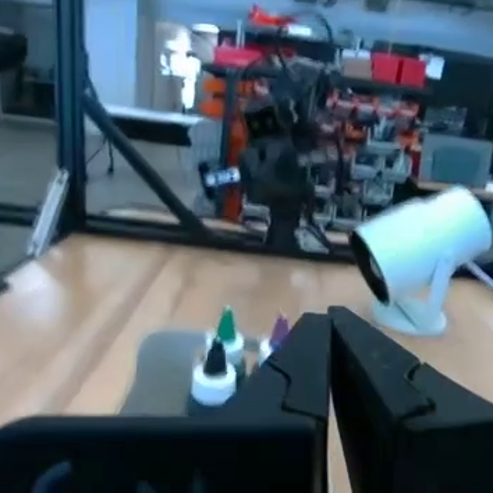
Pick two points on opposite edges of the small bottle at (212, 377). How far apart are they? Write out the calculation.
Actual size ≈ 2.7 cm
Endpoints: (192, 375), (234, 381)
Apparent size = √((234 − 192)² + (381 − 375)²) = 42 px
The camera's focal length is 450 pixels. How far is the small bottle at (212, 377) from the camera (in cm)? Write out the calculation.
Distance = focal length × actual size ÷ apparent size = 450 × 2.7 ÷ 42 = 28.9 cm
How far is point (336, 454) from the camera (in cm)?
36.1
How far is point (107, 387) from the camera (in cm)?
40.5
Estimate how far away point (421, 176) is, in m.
2.26
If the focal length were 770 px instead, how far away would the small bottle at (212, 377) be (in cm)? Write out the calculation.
Distance = focal length × actual size ÷ apparent size = 770 × 2.7 ÷ 42 = 49.5 cm
